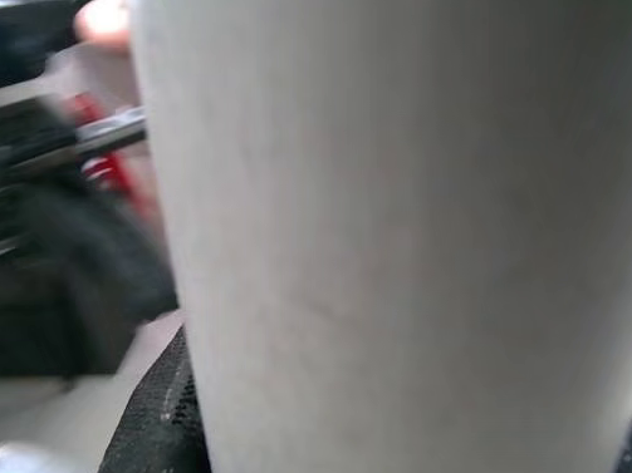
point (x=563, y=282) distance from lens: 2.1 inches.
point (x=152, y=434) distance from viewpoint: 2.5 inches.
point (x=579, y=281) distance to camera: 2.1 inches.
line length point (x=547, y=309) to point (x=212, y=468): 1.8 inches.
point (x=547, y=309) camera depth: 2.1 inches.
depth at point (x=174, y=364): 2.8 inches.
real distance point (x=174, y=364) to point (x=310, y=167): 1.4 inches.
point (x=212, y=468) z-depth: 2.5 inches.
